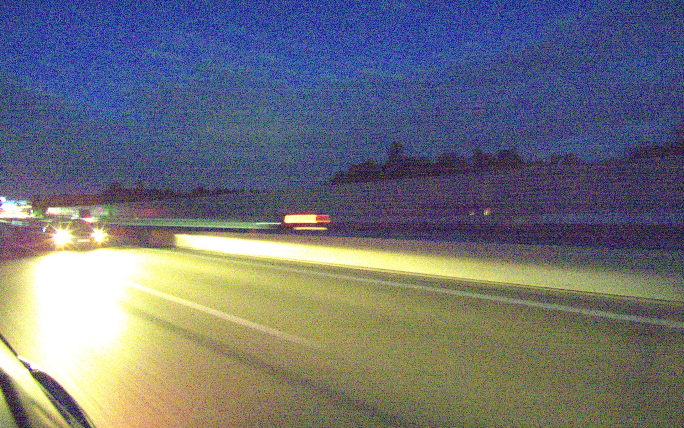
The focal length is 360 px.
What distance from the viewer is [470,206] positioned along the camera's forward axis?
27.2 metres

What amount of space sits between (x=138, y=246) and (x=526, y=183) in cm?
2488

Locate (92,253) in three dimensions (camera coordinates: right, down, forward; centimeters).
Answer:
(-1087, 176, 1580)

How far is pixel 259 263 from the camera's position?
11.5 metres

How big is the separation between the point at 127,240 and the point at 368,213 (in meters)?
19.9

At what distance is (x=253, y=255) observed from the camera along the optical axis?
510 inches

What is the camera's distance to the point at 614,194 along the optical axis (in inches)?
840

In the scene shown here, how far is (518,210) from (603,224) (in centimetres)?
490

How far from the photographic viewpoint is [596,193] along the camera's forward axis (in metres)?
21.9

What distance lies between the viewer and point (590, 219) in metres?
22.0

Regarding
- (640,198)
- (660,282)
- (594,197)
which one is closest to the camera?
(660,282)

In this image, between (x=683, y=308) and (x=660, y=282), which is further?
(x=660, y=282)

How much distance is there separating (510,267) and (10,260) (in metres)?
17.0

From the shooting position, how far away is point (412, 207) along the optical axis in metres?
30.5

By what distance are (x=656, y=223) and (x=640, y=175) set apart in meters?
2.75

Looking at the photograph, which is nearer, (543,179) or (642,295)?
(642,295)

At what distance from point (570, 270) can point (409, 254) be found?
335 cm

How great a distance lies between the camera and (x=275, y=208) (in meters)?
43.4

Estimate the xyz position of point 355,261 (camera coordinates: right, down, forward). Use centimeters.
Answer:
(52, 130, 983)

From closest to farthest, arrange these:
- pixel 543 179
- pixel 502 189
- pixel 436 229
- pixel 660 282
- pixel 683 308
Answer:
pixel 683 308 < pixel 660 282 < pixel 543 179 < pixel 502 189 < pixel 436 229

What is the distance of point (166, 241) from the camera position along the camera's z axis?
719 inches

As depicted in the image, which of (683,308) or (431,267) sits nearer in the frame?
(683,308)

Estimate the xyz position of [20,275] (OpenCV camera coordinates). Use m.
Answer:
(-8.43, 1.64, 9.49)
